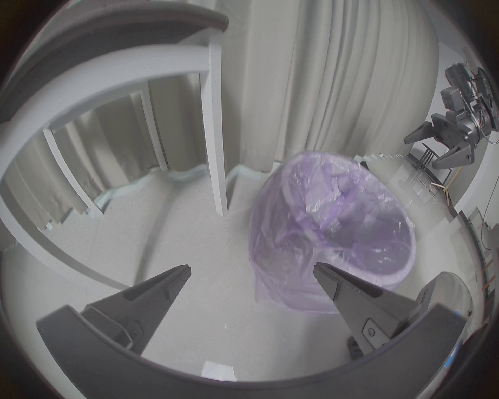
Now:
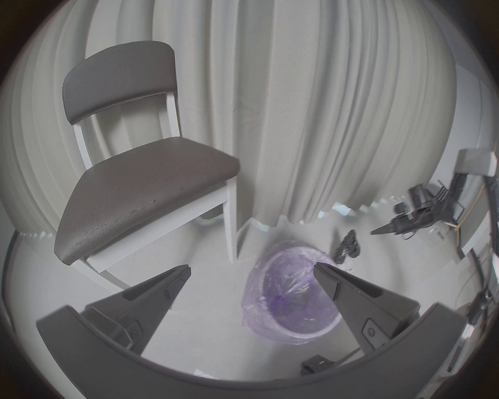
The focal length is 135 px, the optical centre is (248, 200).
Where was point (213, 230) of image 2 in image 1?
[193, 183]
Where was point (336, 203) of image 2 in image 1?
[331, 151]
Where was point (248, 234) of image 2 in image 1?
[237, 183]
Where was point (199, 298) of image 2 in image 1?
hidden
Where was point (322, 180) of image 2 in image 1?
[320, 107]
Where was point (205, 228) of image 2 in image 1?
[182, 183]
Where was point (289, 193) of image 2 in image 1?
[282, 130]
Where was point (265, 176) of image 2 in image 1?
[253, 100]
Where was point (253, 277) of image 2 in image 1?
[262, 201]
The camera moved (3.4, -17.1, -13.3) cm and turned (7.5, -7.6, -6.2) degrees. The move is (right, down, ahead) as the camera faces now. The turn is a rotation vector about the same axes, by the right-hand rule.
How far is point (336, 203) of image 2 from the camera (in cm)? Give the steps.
In image 1: (331, 151)
Lens distortion: too large to triangulate
Depth ≈ 86.6 cm
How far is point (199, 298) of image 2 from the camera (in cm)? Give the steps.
In image 1: hidden, so can't triangulate
Depth ≈ 41.5 cm
